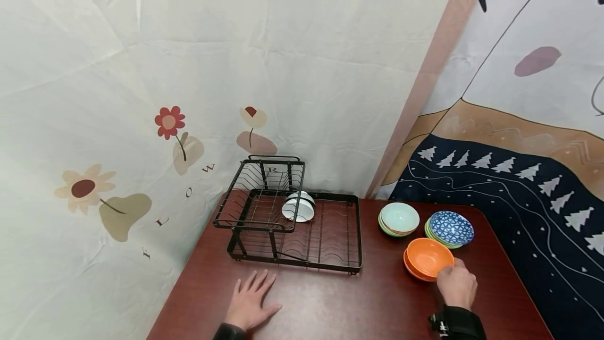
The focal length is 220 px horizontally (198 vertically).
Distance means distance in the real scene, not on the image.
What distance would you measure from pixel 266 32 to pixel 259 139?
0.333 metres

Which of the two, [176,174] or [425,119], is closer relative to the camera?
[425,119]

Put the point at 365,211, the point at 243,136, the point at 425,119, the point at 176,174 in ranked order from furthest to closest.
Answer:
the point at 365,211
the point at 243,136
the point at 176,174
the point at 425,119

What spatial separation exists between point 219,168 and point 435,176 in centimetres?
75.8

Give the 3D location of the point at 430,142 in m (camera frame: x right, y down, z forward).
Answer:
(0.368, -0.085, 0.629)

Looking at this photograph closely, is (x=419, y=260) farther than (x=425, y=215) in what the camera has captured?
No

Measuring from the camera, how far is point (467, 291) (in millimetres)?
486

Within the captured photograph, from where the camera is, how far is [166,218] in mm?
641

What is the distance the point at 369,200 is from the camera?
87.3cm

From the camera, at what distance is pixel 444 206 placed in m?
0.817

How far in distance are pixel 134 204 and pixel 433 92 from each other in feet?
2.520

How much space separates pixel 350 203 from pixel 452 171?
1.158ft

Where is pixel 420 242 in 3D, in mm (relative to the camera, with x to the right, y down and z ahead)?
(331, 226, 614)

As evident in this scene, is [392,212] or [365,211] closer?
[392,212]

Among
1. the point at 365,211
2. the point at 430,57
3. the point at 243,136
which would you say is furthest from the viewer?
the point at 365,211

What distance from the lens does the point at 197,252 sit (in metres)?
0.716

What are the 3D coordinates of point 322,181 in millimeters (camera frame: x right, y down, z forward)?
(75, 48, 814)

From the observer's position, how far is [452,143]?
618 mm

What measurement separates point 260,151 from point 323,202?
327 mm

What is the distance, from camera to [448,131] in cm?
58.0

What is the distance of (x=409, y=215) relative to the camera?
2.223ft

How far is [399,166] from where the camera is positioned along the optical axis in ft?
2.394

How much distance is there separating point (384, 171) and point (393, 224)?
0.627 feet
